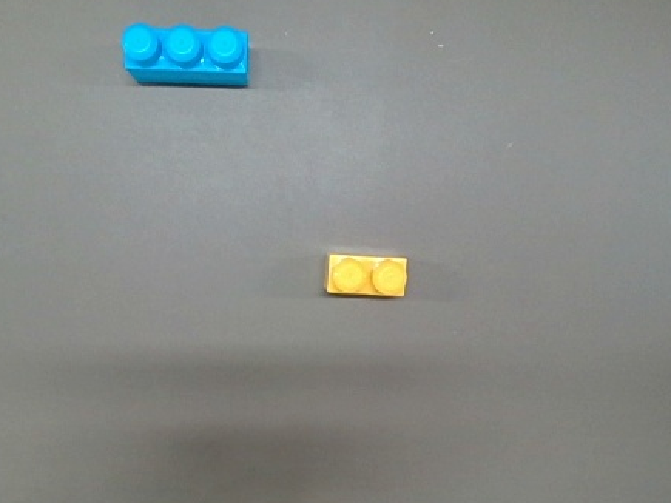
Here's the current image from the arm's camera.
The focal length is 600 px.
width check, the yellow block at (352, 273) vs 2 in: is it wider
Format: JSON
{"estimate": false}
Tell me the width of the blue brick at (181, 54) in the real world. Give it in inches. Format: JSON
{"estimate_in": 1.8}
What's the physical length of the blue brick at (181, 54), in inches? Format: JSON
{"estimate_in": 3.7}
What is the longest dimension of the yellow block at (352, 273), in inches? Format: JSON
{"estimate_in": 2.4}
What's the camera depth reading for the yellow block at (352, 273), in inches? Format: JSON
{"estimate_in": 18.5}
